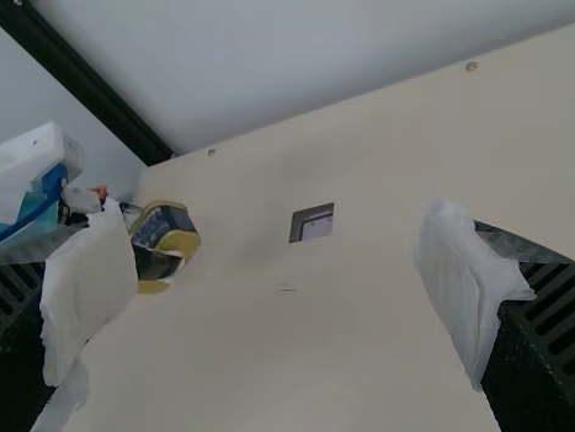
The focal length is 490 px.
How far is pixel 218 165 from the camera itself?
2.671 ft

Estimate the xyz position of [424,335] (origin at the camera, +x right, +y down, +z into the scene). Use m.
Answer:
(0.133, 0.117, 0.463)

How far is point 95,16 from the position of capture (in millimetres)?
762

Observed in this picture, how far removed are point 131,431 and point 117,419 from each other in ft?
0.110

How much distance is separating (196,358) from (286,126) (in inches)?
15.25

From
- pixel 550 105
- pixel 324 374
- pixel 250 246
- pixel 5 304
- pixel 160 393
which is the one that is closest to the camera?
pixel 5 304

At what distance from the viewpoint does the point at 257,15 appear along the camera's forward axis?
0.717m

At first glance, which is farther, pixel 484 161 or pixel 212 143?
pixel 212 143

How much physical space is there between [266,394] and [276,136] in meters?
0.416

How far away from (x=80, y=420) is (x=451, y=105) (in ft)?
2.093

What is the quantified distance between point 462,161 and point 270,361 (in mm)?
318

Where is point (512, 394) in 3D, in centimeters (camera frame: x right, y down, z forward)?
(3.9, 3.1, 8.2)

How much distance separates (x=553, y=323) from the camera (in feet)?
0.258

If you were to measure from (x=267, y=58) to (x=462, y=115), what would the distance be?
325mm

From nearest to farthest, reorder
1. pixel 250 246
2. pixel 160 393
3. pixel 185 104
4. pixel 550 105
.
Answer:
pixel 550 105 → pixel 160 393 → pixel 250 246 → pixel 185 104

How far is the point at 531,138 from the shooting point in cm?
52.8

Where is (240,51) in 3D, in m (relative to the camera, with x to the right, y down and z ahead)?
(-0.073, -0.258, 0.769)

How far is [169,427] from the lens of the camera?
0.556 metres

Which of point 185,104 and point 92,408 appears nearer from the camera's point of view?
point 92,408

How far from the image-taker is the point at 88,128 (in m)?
0.935

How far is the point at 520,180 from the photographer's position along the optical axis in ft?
1.657

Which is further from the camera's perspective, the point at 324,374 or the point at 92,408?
the point at 92,408

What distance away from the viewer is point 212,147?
0.859 m
